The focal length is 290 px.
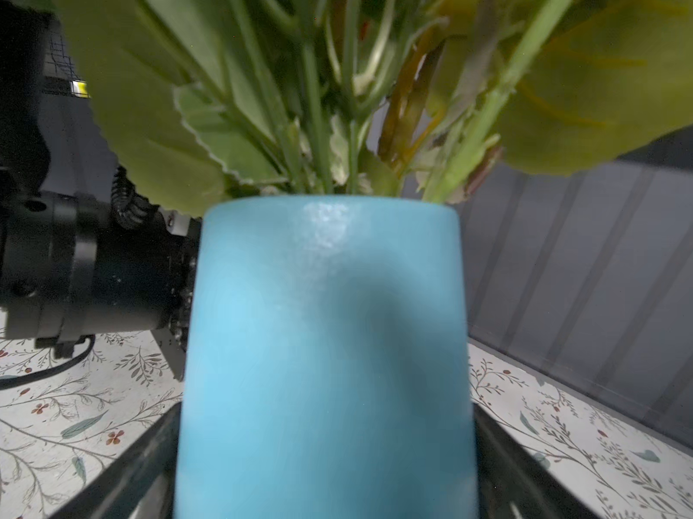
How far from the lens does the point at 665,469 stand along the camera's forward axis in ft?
1.09

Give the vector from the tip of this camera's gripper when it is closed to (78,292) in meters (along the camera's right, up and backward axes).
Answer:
(-0.100, 0.036, -0.015)

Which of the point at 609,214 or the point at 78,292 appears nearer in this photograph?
the point at 78,292

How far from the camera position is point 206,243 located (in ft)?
0.21

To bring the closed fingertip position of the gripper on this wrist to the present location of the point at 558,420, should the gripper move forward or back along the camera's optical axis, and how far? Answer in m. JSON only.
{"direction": "forward", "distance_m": 0.267}

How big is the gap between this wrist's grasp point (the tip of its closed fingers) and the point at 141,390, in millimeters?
307

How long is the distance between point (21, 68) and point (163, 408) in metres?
0.30

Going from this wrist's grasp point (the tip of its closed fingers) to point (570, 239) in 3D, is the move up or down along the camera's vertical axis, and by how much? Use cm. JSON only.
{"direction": "up", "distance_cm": 7.3}

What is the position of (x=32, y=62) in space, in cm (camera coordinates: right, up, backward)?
(-10.2, 6.0, -8.6)

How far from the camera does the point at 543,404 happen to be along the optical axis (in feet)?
1.25

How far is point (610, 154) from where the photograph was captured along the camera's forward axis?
0.07 m

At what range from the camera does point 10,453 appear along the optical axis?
0.23m

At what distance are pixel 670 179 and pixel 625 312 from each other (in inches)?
5.86

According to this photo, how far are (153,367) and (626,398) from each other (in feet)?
1.94

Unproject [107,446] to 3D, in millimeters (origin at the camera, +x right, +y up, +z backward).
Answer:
(-214, -157, -249)

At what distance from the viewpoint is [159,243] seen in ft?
0.43

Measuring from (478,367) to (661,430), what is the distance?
218 mm

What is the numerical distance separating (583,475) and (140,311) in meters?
0.41

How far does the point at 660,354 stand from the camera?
1.232 ft

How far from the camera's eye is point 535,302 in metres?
0.44

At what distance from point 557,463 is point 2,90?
461 millimetres

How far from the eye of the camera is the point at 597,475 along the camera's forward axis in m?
0.31

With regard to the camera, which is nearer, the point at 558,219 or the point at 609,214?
the point at 609,214

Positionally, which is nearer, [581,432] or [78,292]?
[78,292]

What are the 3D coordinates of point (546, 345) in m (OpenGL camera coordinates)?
(0.288, -0.116, -0.446)

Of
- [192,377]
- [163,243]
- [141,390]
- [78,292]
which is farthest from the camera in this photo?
[141,390]

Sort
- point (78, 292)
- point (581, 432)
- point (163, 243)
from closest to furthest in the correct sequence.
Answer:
1. point (78, 292)
2. point (163, 243)
3. point (581, 432)
